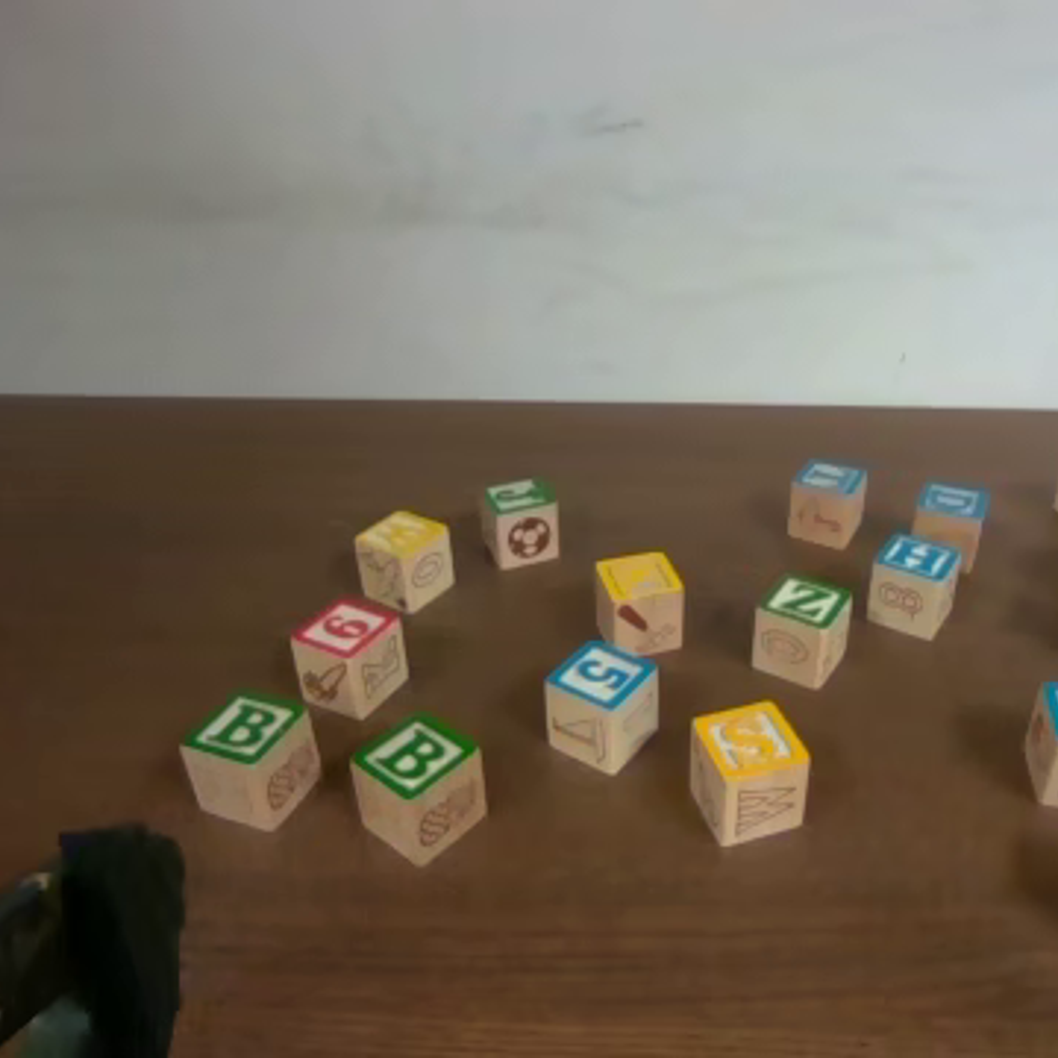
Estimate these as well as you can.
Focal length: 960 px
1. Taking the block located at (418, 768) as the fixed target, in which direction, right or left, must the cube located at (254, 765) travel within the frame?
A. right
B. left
A.
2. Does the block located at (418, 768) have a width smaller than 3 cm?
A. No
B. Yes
A.
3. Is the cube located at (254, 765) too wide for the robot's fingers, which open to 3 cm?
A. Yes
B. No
A.
